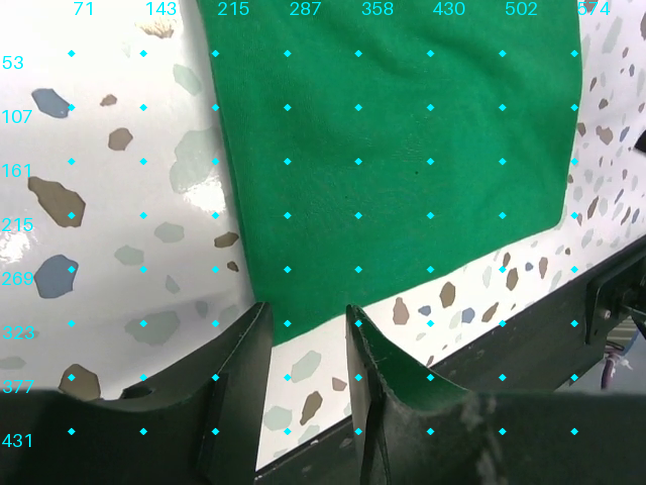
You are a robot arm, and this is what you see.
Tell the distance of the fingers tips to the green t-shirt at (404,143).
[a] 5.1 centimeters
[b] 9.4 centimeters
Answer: b
